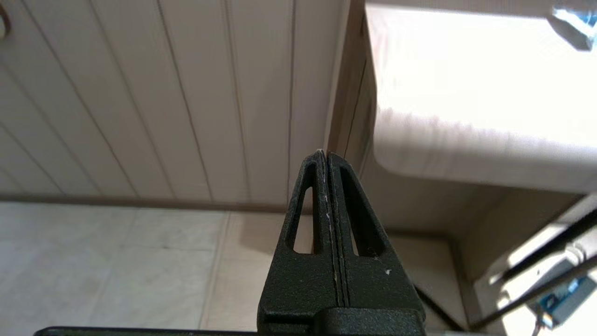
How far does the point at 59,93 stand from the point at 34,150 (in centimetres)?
31.6

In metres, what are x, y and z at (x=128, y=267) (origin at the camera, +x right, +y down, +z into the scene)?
(-0.562, 0.312, 0.995)

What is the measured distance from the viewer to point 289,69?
2.305 feet

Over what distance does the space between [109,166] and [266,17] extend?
2.448 ft

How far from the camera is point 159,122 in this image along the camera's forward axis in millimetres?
842

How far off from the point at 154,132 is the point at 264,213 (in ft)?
1.539

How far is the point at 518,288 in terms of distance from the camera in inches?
35.27

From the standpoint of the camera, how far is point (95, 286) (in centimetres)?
95.4

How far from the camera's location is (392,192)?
883mm

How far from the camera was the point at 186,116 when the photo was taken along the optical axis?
0.824m

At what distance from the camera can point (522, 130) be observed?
9.87 inches

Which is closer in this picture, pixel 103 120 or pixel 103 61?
pixel 103 61

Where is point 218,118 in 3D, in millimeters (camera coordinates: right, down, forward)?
(-219, -145, 826)

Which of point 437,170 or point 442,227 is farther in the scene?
point 442,227

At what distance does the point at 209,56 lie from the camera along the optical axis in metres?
0.685

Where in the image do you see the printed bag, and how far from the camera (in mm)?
[573,25], 371 mm

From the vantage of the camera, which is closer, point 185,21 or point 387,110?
point 387,110

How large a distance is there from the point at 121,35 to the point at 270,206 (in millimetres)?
717
